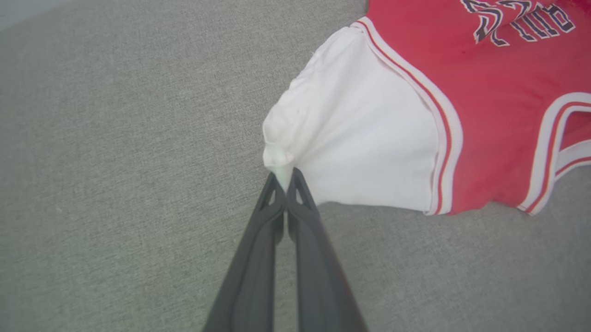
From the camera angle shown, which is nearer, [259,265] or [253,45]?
[259,265]

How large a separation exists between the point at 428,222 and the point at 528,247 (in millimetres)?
81

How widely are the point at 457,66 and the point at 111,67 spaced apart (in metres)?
0.306

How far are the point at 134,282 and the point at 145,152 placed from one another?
91 mm

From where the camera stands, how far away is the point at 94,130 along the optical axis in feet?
0.579

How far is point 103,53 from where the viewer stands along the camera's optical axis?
0.675 feet

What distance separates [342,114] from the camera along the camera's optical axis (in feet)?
0.527

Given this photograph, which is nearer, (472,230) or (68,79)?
(472,230)

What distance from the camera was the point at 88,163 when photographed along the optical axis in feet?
0.550

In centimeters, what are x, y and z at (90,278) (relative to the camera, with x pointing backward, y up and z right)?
(-14.3, -8.0, -13.8)

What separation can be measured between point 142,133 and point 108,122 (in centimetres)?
3.4

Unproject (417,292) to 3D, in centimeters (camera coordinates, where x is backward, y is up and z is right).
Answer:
(-14.7, -8.9, 8.1)

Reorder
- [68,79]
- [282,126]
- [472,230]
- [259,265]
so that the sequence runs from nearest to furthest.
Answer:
[259,265]
[282,126]
[472,230]
[68,79]

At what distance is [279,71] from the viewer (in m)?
0.191

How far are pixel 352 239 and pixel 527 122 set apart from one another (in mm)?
162

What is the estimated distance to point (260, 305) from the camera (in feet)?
0.178

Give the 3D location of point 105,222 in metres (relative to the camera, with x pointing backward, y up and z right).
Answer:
(-0.153, -0.045, -0.135)

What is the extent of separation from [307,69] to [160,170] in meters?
0.136

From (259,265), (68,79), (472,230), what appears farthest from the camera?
(68,79)

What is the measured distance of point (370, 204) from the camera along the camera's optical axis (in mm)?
159

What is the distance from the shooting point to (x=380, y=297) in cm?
14.6

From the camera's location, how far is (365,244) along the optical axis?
15.3cm
